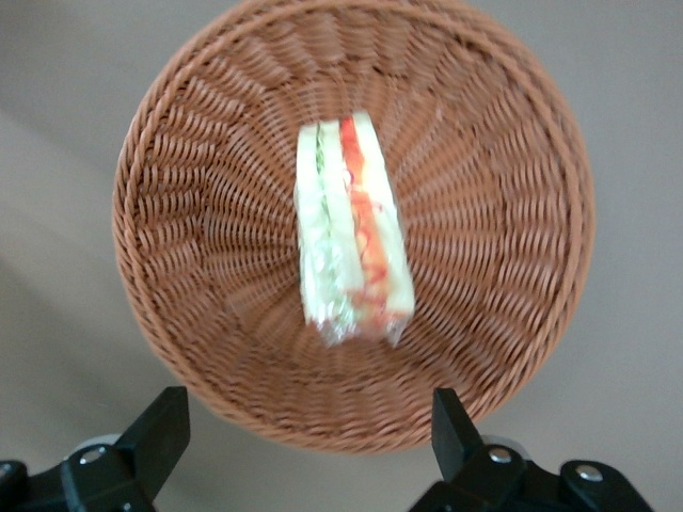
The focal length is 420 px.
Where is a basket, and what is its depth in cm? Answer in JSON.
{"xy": [470, 224], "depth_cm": 28.9}
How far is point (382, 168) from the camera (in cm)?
23.6
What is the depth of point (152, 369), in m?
0.34
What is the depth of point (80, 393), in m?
0.35
